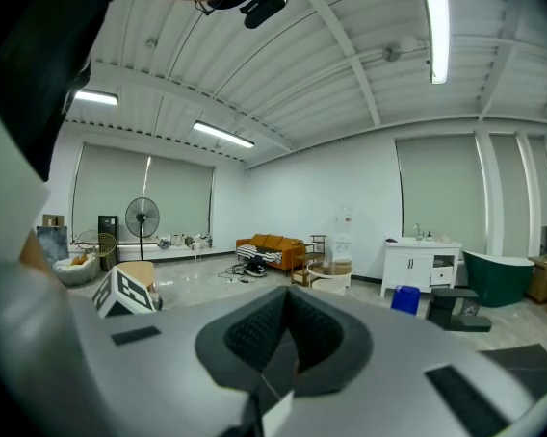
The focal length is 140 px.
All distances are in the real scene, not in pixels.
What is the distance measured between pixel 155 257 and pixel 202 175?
2474 millimetres

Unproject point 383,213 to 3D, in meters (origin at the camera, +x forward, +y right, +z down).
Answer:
(2.081, 1.873, -0.078)

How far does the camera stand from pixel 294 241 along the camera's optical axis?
3.13 meters

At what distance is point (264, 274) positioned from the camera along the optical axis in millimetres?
2719

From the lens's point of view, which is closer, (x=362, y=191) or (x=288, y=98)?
(x=288, y=98)

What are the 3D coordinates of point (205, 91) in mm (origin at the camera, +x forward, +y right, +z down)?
(1657, -1060, -1873)

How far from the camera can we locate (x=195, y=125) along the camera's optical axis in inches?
76.88

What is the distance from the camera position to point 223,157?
13.701 feet

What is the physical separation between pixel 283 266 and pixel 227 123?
2.99 metres

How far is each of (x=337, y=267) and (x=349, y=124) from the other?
101.47 inches

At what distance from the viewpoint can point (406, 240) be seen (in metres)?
1.68

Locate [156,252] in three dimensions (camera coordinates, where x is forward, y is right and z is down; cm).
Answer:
(290.8, -273.9, 80.9)

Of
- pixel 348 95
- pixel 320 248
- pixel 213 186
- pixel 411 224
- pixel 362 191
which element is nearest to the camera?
pixel 348 95

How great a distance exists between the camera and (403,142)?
5.901 feet

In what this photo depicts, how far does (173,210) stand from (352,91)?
451.4 centimetres

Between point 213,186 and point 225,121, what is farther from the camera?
point 213,186

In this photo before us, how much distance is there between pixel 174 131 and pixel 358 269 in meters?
4.74

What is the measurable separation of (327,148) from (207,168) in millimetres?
3336

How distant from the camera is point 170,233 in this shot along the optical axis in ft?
11.16

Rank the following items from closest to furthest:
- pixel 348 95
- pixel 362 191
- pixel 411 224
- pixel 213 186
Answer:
pixel 348 95 → pixel 411 224 → pixel 362 191 → pixel 213 186

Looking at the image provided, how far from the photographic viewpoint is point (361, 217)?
2349 millimetres

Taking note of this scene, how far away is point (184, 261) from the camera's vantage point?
3.29 meters

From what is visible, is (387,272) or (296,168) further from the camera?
(296,168)
